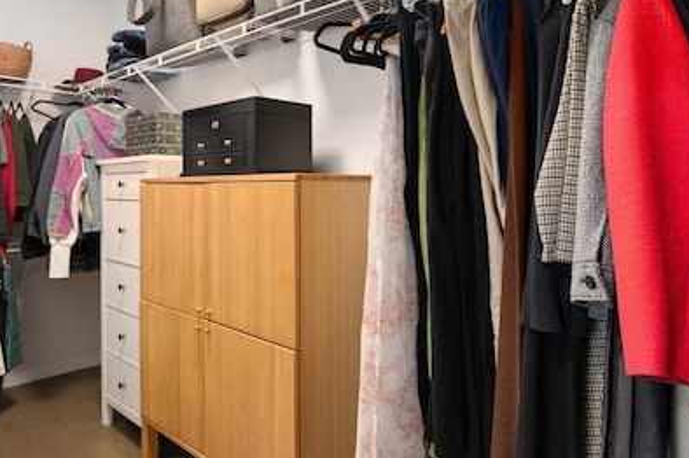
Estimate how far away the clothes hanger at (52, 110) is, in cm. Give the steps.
Edge pixels: (29, 104), (82, 106)
Physical span: about 35.5 cm
Span in the image = sqrt((82 - 29)^2 + (106 - 104)^2) = 53 px
Focal length: about 500 px
Distance from the camera = focal length * physical span / span in the image = 500 * 35.5 / 53 = 334.9 cm
